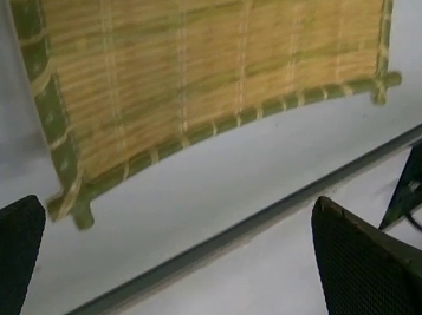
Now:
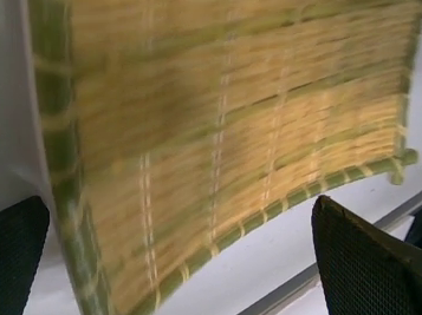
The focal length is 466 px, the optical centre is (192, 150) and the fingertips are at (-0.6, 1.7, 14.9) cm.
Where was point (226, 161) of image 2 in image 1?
[192, 58]
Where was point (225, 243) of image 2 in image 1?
[196, 138]
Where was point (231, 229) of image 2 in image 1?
[202, 126]
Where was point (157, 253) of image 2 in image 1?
[126, 131]
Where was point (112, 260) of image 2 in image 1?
[81, 127]
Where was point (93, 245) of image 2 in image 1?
[62, 110]
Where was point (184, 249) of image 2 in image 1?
[154, 134]
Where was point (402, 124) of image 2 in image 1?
[384, 45]
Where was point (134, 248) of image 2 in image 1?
[103, 122]
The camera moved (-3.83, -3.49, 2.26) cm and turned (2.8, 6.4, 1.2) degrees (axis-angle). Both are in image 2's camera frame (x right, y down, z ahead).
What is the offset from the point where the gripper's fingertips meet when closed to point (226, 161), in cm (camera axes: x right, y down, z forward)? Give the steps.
In image 1: (192, 58)
Lens distortion: small
With the camera's turn undone = (192, 58) rotated by (-2.8, -6.4, -1.2) degrees = (138, 82)
Shift in x = 138 - 226 = -88 px
Pixels from centre = 138 - 192 = -54 px
Depth = (focal length * move right - pixels from centre * move ahead) / shift = (466 * (-3.83) - (-54) * 2.26) / (-88) = (-1784.78 - (-122.04)) / (-88) = -1662.74 / (-88) = 18.9 cm
Right of the camera = (x - centre x) * depth / focal length = (226 - 192) * 18.9 / 466 = 1.4 cm
Down from the camera = (y - centre y) * depth / focal length = (161 - 150) * 18.9 / 466 = 0.4 cm
From the fingertips = (right, down, depth) - fingertips = (1.4, 0.4, 18.9) - (-0.6, 1.7, 14.9) = (2.0, -1.3, 4.0) cm
Would closing now pinch that exact spot? no
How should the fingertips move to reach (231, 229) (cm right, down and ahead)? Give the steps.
In image 1: (202, 126)
Lens distortion: small
With the camera's turn undone = (202, 126) rotated by (-2.8, -6.4, -1.2) degrees = (150, 149)
Shift in x = 150 - 231 = -81 px
Pixels from centre = 150 - 192 = -42 px
Depth = (focal length * move right - pixels from centre * move ahead) / shift = (466 * (-3.83) - (-42) * 2.26) / (-81) = (-1784.78 - (-94.92)) / (-81) = -1689.86 / (-81) = 20.9 cm
Right of the camera = (x - centre x) * depth / focal length = (231 - 192) * 20.9 / 466 = 1.7 cm
Down from the camera = (y - centre y) * depth / focal length = (229 - 150) * 20.9 / 466 = 3.5 cm
From the fingertips = (right, down, depth) - fingertips = (1.7, 3.5, 20.9) - (-0.6, 1.7, 14.9) = (2.3, 1.8, 6.0) cm
Would closing now pinch that exact spot? no
